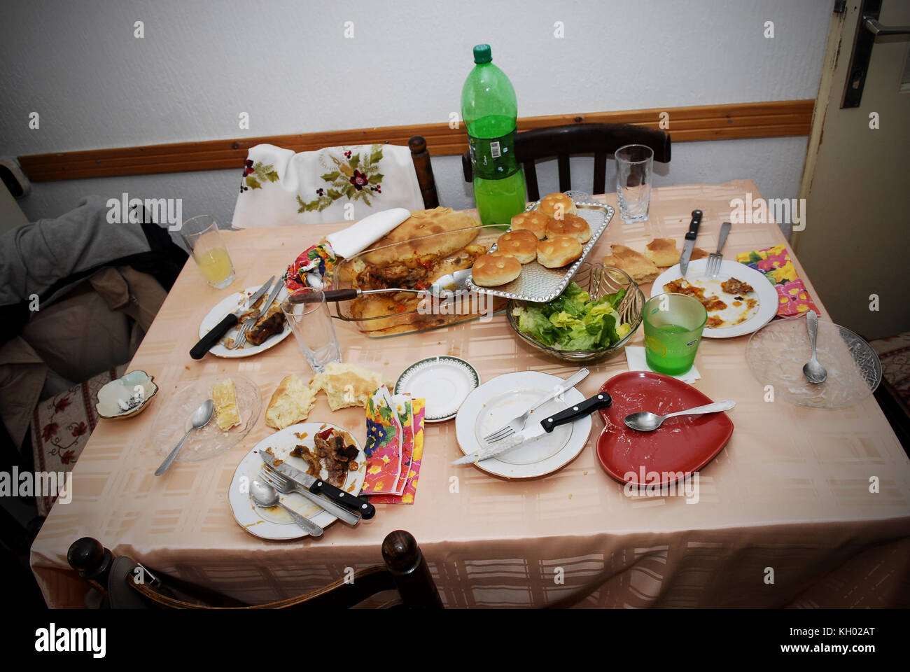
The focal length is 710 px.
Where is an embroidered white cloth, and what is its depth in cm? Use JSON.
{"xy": [324, 185], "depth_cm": 152.6}
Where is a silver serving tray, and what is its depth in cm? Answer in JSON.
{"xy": [545, 277], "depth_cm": 109.8}
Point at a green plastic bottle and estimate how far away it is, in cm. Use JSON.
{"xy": [492, 141], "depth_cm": 121.7}
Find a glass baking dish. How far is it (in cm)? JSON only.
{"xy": [416, 277], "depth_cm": 118.0}
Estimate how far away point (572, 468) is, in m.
0.929
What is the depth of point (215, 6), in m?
1.603
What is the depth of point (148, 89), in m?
1.765
